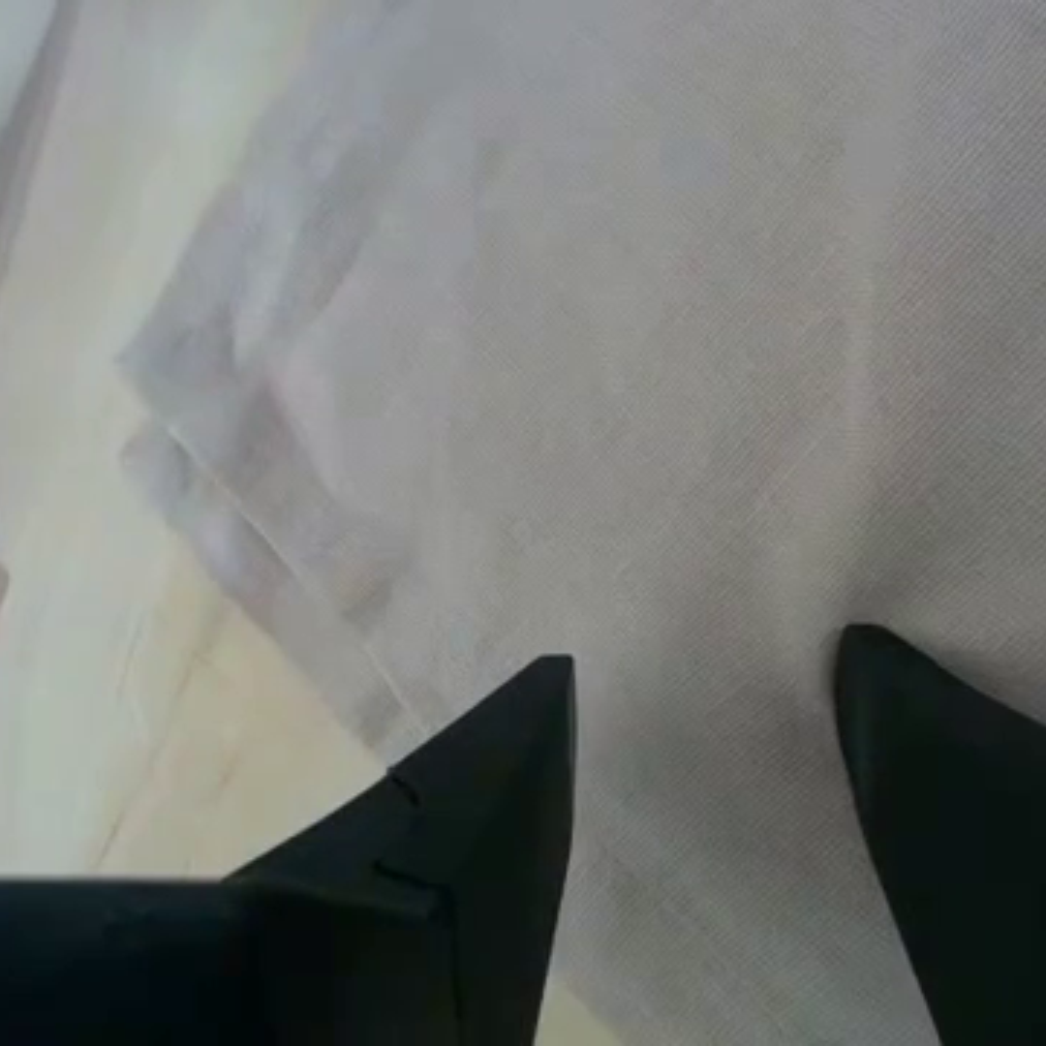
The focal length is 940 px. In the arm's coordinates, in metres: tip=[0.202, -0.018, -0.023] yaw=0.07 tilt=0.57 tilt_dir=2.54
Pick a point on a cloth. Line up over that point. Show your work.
Cloth: at (809, 338)
Going straight down, the gripper lands at: (712, 695)
Offset right in the image ~ 0.012 m
Offset up in the image ~ 0.041 m
Image right, in the arm's axes = (cos(yaw), sin(yaw)) = (cos(0.07), sin(0.07)) = (0.998, 0.070)
Image up, in the arm's axes = (-sin(yaw), cos(yaw)) = (-0.070, 0.998)
Move = offset right * image right + offset up * image up = 0.012 * (0.998, 0.070) + 0.041 * (-0.070, 0.998) = (0.009, 0.042) m
Goal = tip + move = (0.202, -0.018) + (0.009, 0.042) = (0.211, 0.024) m
Distance to move = sqrt(0.009**2 + 0.042**2) = 0.043 m
Already lined up (within 0.02 m)? 0.043 >= 0.02, so no
